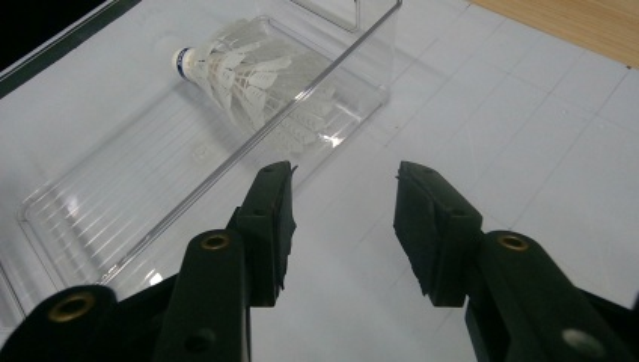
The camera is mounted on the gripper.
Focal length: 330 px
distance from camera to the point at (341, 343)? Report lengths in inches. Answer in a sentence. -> Its depth is about 6.9 in.
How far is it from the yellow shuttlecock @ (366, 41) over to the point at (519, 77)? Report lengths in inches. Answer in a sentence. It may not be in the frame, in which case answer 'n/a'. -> n/a
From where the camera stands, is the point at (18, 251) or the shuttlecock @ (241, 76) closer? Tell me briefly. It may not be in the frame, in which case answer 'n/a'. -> The shuttlecock @ (241, 76), I think.
